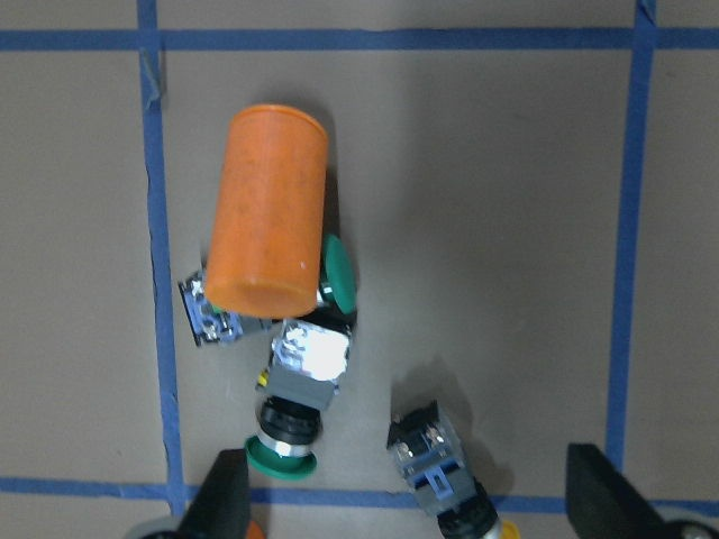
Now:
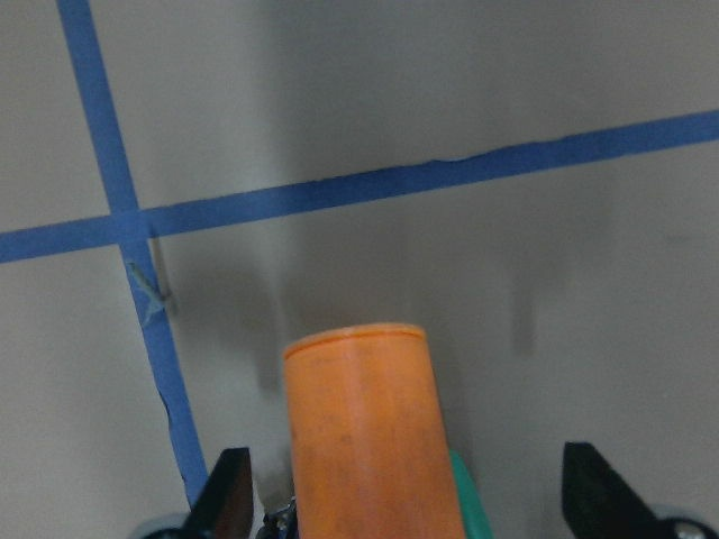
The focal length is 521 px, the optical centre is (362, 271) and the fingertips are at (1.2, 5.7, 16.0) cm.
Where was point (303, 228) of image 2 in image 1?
[264, 62]
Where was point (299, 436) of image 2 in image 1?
[226, 165]
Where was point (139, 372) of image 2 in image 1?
[134, 144]
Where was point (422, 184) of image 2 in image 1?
[349, 44]
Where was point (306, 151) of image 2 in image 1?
[274, 7]
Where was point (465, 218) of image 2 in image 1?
[375, 73]
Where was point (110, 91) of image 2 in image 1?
out of view
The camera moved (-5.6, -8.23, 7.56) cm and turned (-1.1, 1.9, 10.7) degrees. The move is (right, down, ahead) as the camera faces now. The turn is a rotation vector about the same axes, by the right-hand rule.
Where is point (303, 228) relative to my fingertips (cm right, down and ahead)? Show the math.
Match in image 1: (264, 62)
Lens distortion: small
With the camera's turn undone = (264, 62) rotated by (1.1, -1.9, -10.7) degrees = (207, 72)
Disparity in y = 72 − 228 = -156 px
Pixels from centre = 72 − 271 = -199 px
Depth = (focal length × move down − pixels from centre × move ahead) / disparity = (521 × (-8.23) − (-199) × 7.56) / (-156) = (-4287.83 − (-1504.44)) / (-156) = -2783.39 / (-156) = 17.8 cm
Right of the camera = (x − centre x) × depth / focal length = (303 − 362) × 17.8 / 521 = -2.0 cm
Down from the camera = (y − centre y) × depth / focal length = (228 − 271) × 17.8 / 521 = -1.5 cm
Offset = (right, down, depth) − fingertips = (-2.0, -1.5, 17.8) − (1.2, 5.7, 16.0) = (-3.2, -7.2, 1.8) cm
Is that point where the fingertips would close? no
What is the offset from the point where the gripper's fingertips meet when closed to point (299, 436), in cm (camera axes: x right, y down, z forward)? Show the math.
Match in image 1: (226, 165)
Lens distortion: small
With the camera's turn undone = (226, 165) rotated by (1.1, -1.9, -10.7) degrees = (188, 183)
Disparity in y = 183 − 436 = -253 px
Pixels from centre = 183 − 271 = -88 px
Depth = (focal length × move down − pixels from centre × move ahead) / disparity = (521 × (-8.23) − (-88) × 7.56) / (-253) = (-4287.83 − (-665.28)) / (-253) = -3622.55 / (-253) = 14.3 cm
Right of the camera = (x − centre x) × depth / focal length = (299 − 362) × 14.3 / 521 = -1.7 cm
Down from the camera = (y − centre y) × depth / focal length = (436 − 271) × 14.3 / 521 = 4.5 cm
Offset = (right, down, depth) − fingertips = (-1.7, 4.5, 14.3) − (1.2, 5.7, 16.0) = (-2.9, -1.2, -1.7) cm
Is that point where the fingertips would close? maybe
